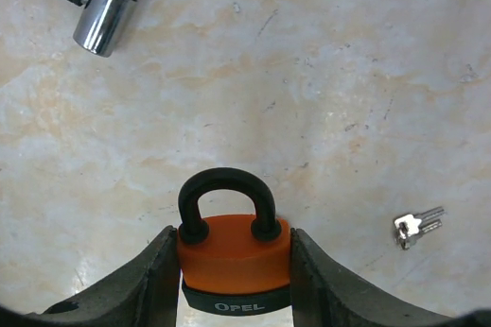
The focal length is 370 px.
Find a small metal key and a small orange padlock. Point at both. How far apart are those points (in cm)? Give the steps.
Small metal key: at (412, 227), depth ≈ 30.8 cm
Small orange padlock: at (235, 256), depth ≈ 13.6 cm
Difference in the image plane ≈ 14.8 cm
Depth difference = 30.8 - 13.6 = 17.2 cm
Distance = √(difference in the image plane² + depth difference²) = √(14.8² + 17.2²) = 22.7 cm
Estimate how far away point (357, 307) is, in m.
0.072
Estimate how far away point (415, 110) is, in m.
0.267
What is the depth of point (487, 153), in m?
0.283
